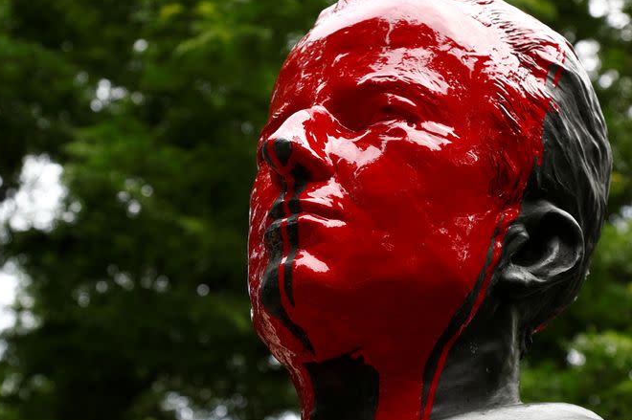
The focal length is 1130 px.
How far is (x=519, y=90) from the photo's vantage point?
2.43m

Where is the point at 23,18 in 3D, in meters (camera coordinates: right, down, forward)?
(-2.66, -1.74, 10.28)

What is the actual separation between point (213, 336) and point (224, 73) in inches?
77.0

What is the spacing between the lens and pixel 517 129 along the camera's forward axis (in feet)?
7.83

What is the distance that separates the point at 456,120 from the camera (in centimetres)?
236

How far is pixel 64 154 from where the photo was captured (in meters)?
10.2

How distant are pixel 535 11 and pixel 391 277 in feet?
21.2

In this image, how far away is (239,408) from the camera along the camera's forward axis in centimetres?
921

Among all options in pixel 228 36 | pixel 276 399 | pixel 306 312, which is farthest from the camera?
pixel 276 399

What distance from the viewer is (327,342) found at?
2.29m

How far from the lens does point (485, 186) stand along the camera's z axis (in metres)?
2.34

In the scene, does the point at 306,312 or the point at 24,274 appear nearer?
the point at 306,312

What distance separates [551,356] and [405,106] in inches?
253

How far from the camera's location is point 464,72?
7.94ft

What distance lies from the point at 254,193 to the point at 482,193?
0.54 metres

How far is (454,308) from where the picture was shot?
7.46 ft

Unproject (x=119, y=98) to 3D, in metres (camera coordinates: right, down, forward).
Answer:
(-1.72, -0.98, 9.91)

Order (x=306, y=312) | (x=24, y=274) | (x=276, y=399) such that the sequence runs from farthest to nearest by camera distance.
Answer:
(x=24, y=274), (x=276, y=399), (x=306, y=312)

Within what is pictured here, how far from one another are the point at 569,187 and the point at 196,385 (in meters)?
7.01

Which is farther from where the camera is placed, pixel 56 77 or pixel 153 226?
pixel 56 77

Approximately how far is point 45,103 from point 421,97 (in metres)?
7.84

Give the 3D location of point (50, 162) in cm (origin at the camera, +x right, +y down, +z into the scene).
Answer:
(-253, -46, 1075)
